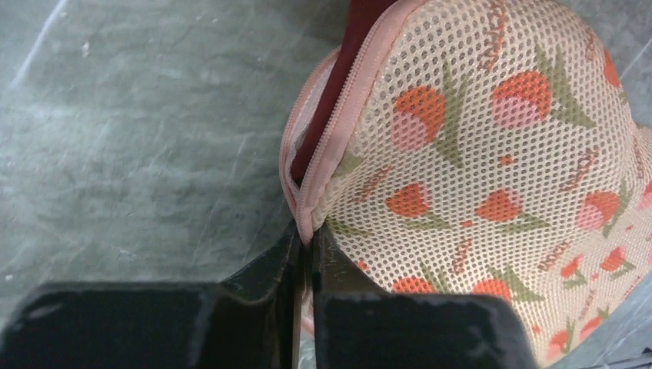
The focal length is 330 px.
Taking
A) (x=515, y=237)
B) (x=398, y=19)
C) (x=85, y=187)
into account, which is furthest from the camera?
(x=515, y=237)

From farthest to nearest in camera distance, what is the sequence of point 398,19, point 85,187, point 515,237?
point 515,237
point 85,187
point 398,19

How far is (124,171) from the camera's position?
12.7 cm

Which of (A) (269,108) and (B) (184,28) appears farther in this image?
(A) (269,108)

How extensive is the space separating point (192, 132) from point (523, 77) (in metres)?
0.127

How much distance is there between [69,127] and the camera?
0.115m

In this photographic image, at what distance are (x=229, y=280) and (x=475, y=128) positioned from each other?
0.339 feet

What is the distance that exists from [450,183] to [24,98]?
15.7 cm

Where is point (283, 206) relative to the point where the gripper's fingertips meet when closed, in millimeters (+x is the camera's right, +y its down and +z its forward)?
(-14, -8, 11)

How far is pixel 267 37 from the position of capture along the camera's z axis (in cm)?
13.0

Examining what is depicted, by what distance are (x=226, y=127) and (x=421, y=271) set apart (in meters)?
0.112

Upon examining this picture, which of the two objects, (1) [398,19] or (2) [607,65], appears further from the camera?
(2) [607,65]

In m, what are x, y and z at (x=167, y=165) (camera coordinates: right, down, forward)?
(-0.063, -0.008, 0.133)

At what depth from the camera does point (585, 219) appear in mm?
163

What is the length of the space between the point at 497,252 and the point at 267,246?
116 mm

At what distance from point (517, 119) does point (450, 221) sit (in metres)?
0.052

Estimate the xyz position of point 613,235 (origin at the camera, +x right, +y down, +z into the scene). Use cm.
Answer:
(16.0, 2.7, 18.2)

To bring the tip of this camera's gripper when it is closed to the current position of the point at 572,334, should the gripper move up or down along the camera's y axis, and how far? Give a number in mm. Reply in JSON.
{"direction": "down", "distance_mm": 78}

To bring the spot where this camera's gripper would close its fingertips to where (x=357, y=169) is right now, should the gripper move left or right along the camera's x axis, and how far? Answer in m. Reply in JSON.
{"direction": "right", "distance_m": 0.018}

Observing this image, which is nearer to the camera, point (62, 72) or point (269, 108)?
point (62, 72)

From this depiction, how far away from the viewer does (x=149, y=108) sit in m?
0.123

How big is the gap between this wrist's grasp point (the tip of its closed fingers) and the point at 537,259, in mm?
123

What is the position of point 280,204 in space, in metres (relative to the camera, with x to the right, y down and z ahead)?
(-0.022, 0.008, 0.160)

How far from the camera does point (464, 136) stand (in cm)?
12.8

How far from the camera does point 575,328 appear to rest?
21.1 centimetres

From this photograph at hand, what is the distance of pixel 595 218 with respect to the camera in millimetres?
165

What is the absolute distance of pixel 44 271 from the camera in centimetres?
12.8
